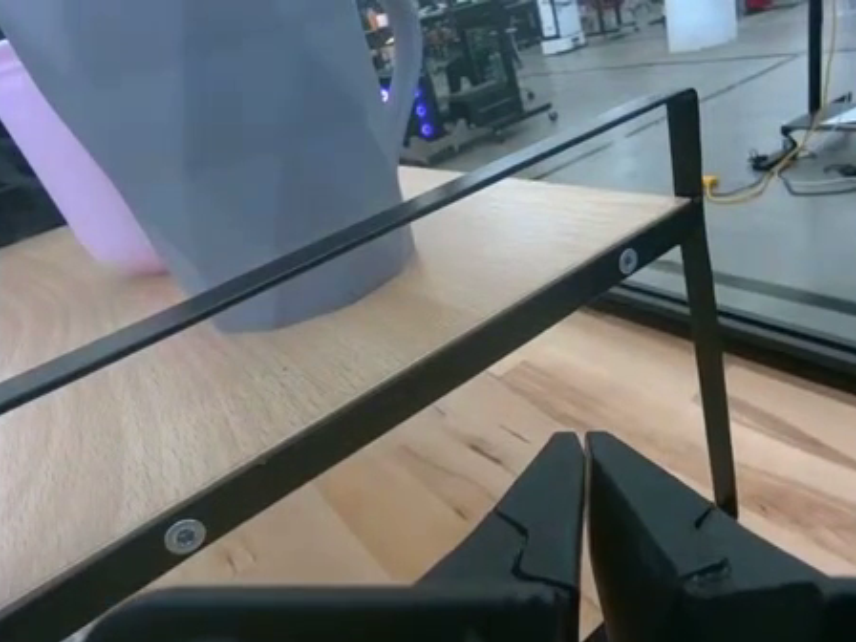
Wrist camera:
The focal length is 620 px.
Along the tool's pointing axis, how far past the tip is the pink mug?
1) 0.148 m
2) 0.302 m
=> 1)
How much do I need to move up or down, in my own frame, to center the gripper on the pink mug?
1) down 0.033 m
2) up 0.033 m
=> 2)
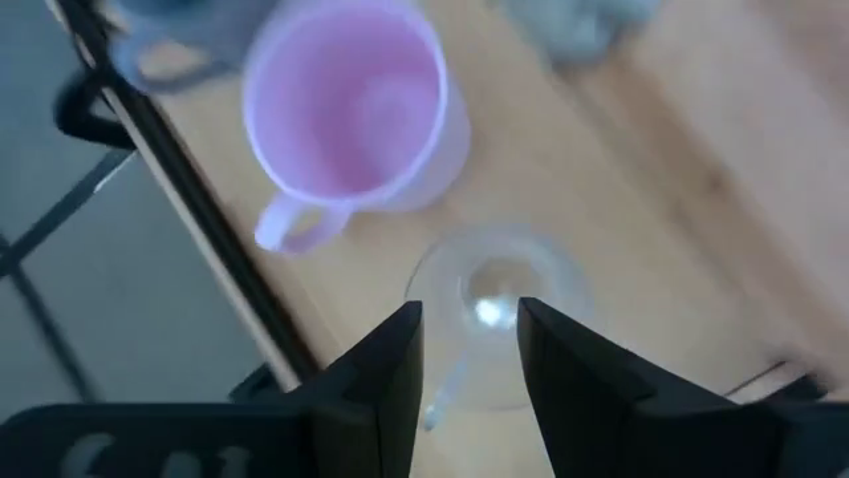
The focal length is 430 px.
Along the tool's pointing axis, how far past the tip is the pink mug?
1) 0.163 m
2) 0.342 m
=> 1)
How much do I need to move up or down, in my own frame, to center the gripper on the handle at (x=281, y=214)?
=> Up 0.004 m
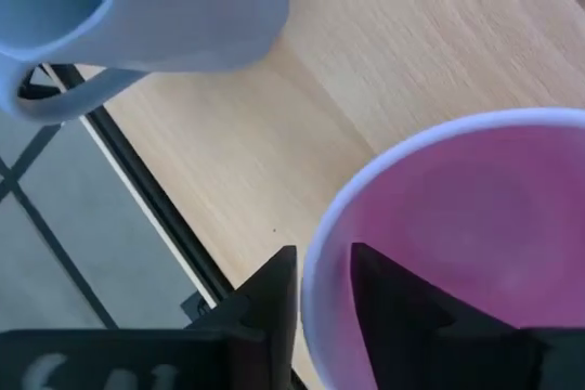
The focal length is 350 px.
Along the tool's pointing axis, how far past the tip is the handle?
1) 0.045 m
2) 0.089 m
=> 1)
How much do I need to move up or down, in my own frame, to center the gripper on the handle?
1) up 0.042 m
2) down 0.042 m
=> 1)
